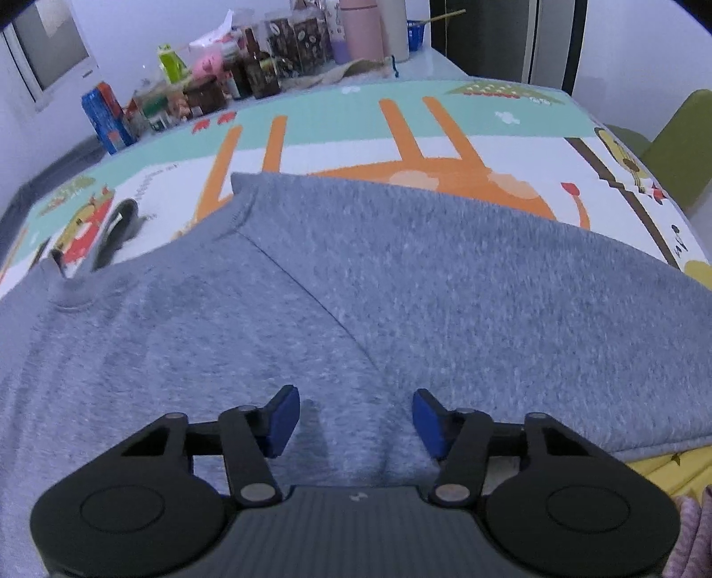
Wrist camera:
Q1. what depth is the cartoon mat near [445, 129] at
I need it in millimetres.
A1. 351 mm.

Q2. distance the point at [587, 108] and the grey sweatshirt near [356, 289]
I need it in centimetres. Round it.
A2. It comes to 176 cm.

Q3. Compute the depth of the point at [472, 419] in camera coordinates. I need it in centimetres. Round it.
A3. I'd say 9 cm.

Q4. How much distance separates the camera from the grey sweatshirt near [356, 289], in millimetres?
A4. About 209 mm from the camera.

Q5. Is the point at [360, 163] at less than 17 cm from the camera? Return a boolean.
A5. False

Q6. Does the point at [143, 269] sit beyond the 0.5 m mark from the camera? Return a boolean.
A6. False

